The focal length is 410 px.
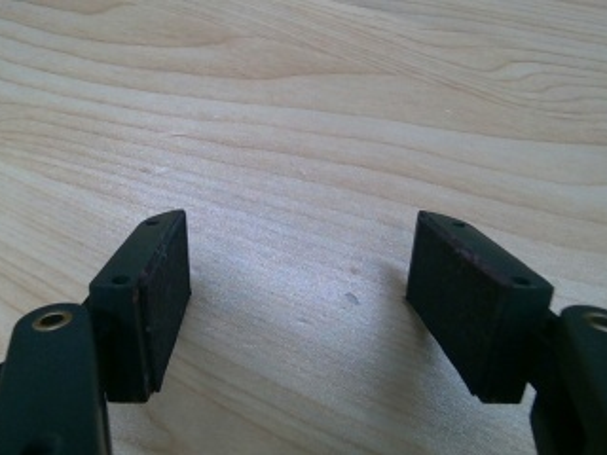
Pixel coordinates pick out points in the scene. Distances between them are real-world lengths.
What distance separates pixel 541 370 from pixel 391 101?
0.328 ft

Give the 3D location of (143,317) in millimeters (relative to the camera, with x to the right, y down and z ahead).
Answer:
(-26, 15, 64)

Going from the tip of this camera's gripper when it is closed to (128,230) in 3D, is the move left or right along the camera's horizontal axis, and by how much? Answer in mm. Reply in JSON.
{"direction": "left", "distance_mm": 48}

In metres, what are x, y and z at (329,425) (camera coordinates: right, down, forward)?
(0.005, 0.044, 0.092)

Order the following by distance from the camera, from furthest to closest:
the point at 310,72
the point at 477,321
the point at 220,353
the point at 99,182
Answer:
the point at 310,72, the point at 99,182, the point at 220,353, the point at 477,321

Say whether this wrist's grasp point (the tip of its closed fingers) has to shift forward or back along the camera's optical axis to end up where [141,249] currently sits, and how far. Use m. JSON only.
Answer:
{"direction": "back", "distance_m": 0.040}

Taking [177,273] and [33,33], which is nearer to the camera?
[177,273]

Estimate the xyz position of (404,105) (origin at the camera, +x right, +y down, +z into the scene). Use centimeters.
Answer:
(3.4, -4.1, 14.2)

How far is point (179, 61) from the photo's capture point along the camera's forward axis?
5.77 inches

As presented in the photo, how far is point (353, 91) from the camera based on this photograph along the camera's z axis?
0.472 ft

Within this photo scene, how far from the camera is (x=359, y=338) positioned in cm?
10.2

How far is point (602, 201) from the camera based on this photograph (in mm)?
128

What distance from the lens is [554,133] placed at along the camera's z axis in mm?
141

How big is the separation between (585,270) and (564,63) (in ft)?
0.279

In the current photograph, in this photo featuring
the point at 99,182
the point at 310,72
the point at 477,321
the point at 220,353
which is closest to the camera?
the point at 477,321

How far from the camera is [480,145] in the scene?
136 mm

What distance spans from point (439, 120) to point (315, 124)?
41 millimetres

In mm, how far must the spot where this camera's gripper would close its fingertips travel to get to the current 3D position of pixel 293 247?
2

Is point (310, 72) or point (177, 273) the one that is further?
point (310, 72)

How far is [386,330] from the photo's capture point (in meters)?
0.104

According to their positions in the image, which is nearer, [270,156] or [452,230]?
[452,230]

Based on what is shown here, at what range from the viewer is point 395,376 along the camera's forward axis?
99 mm

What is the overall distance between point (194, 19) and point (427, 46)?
3.56 inches

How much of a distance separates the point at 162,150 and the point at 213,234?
3.5 cm

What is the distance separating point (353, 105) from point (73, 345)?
0.114 meters

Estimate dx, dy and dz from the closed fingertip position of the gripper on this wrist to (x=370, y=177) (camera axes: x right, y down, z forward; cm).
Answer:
(2.1, -2.2, 1.4)

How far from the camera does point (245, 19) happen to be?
16.0 centimetres
